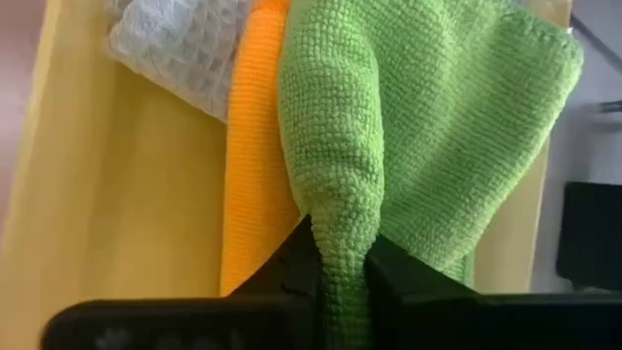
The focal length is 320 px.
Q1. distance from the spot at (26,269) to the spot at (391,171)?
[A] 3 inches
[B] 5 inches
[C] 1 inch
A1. B

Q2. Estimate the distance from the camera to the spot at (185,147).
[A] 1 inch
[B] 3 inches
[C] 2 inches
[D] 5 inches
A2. D

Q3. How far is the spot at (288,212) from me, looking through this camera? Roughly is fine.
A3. 4 inches

